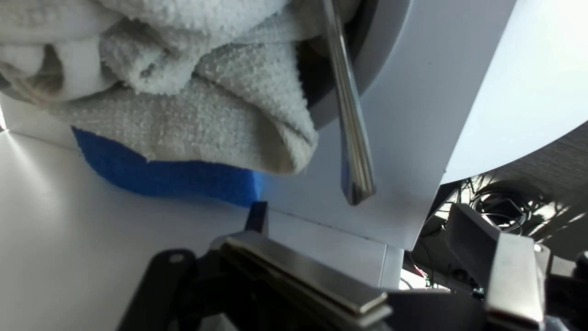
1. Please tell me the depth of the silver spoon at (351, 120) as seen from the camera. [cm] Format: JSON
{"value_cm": 13.7}
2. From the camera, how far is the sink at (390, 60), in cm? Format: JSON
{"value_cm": 13.2}
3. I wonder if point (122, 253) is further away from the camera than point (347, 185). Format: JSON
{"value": true}
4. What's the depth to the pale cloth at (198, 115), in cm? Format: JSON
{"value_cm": 14.7}
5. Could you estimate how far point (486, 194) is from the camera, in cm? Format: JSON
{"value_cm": 152.1}
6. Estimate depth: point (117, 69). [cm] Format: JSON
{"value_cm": 13.2}
